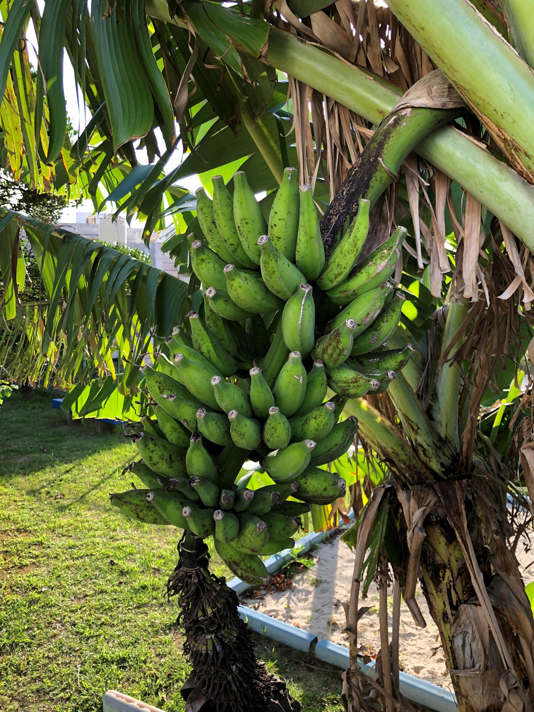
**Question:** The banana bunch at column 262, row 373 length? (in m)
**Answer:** 0.540

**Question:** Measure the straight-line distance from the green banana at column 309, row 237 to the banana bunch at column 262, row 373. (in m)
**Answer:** 0.206

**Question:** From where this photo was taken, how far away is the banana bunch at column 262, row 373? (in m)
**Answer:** 1.041

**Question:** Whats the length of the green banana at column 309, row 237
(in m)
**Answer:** 0.135

